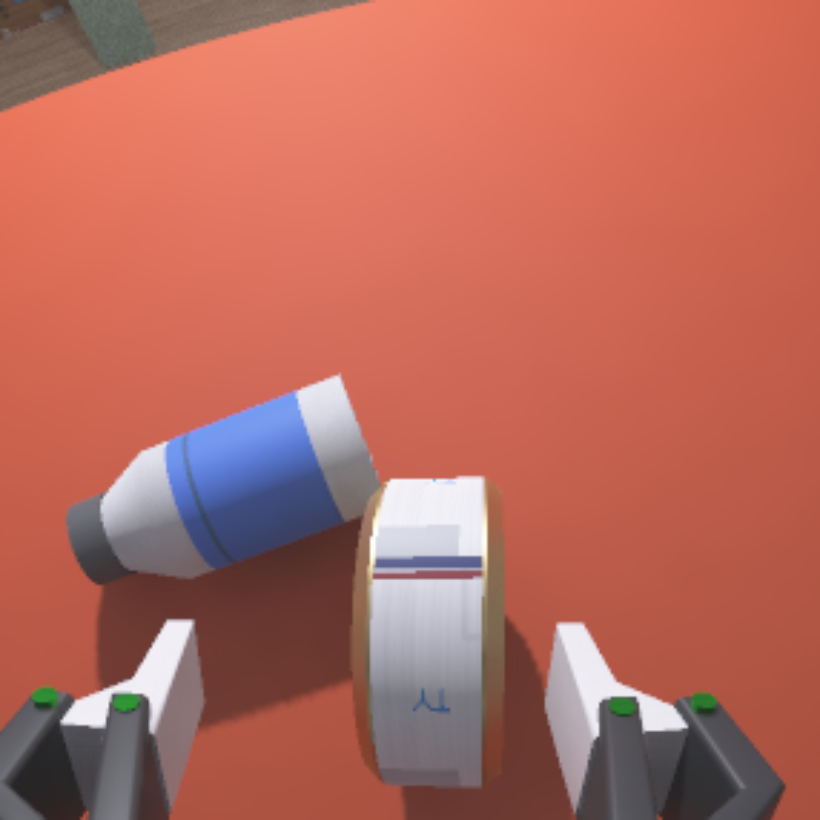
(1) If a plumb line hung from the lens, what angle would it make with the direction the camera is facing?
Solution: 27°
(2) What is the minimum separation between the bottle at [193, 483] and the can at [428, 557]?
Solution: 8mm
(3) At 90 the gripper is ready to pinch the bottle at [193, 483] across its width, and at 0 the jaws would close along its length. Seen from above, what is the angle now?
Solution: 19°
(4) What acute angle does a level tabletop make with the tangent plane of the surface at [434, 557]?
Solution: 14°
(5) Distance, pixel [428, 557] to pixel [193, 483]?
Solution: 91mm
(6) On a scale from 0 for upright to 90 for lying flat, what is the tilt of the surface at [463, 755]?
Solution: 35°
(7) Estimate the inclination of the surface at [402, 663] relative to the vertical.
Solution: 70°
